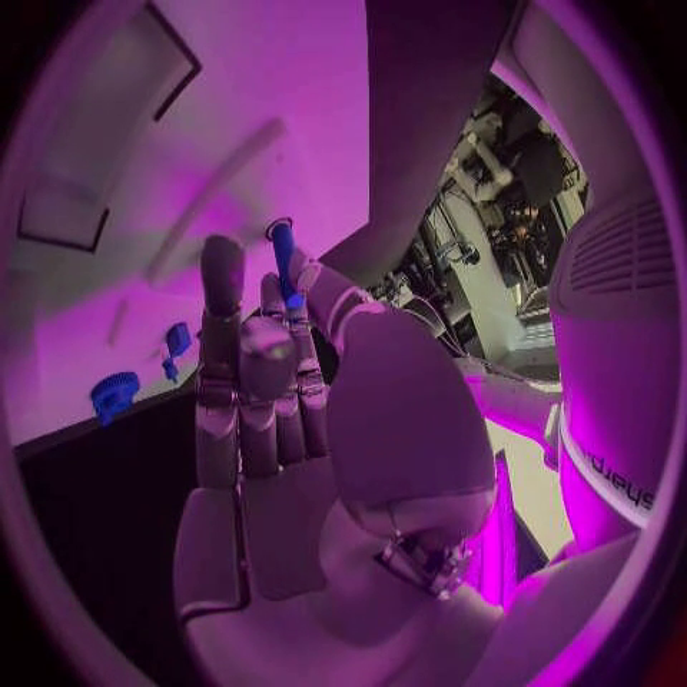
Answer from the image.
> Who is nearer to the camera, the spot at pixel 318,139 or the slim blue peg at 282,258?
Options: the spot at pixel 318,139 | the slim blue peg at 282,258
the spot at pixel 318,139
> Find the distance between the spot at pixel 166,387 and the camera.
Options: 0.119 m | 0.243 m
0.243 m
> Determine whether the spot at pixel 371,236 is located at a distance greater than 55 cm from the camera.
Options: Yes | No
No
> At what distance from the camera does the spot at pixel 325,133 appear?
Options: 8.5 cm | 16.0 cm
8.5 cm
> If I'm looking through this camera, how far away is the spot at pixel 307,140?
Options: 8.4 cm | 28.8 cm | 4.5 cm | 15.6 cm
8.4 cm
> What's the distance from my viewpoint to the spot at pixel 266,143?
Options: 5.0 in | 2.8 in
2.8 in
